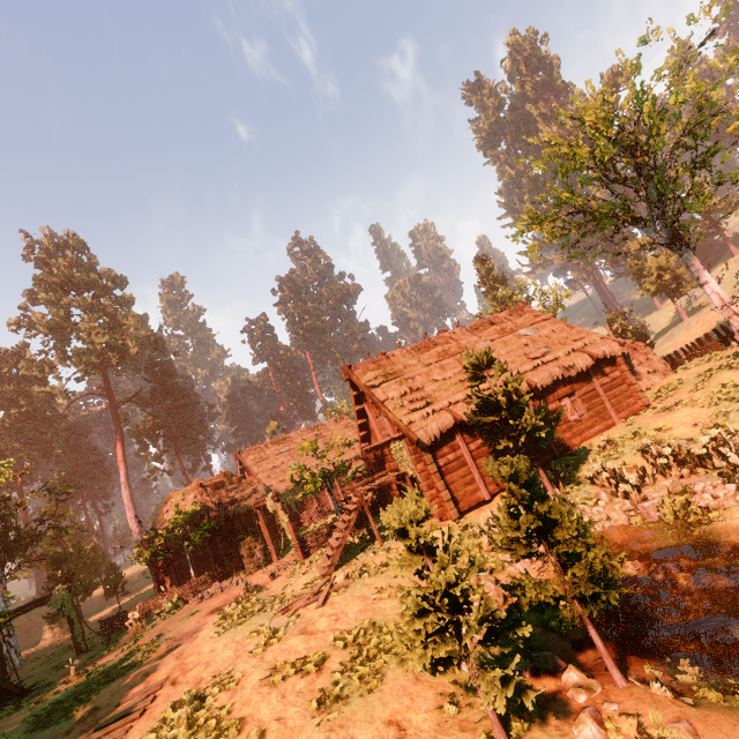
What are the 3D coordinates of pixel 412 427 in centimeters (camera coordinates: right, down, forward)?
(175, 236, 1493)

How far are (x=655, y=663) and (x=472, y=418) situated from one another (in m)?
8.32

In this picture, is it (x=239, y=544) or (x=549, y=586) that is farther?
(x=239, y=544)

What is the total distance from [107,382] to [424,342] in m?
58.4

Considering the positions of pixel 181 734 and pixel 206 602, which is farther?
pixel 206 602

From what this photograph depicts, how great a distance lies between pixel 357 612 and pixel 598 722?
22.4ft

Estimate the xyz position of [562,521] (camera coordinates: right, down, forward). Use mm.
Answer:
(3157, 2478, 6031)

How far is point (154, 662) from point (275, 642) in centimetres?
578

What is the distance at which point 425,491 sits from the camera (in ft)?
51.1

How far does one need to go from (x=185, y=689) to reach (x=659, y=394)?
22.2 metres

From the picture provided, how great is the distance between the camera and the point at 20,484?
5281cm

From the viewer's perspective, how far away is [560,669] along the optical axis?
6.36 metres

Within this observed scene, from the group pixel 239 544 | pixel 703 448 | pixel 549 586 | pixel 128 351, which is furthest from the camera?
pixel 128 351

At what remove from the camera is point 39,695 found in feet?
49.0

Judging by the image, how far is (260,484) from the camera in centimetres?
2850

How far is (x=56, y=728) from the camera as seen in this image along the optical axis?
10680 mm

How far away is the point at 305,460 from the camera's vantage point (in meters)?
33.6

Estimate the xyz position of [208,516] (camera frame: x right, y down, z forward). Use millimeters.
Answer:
(-9325, 8523, 21391)

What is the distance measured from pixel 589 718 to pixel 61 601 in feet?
84.9

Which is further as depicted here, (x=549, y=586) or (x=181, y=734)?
(x=181, y=734)

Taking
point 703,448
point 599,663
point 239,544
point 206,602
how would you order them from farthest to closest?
point 239,544 > point 206,602 > point 703,448 > point 599,663

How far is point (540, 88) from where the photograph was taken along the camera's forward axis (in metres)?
72.2

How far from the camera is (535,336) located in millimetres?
19656
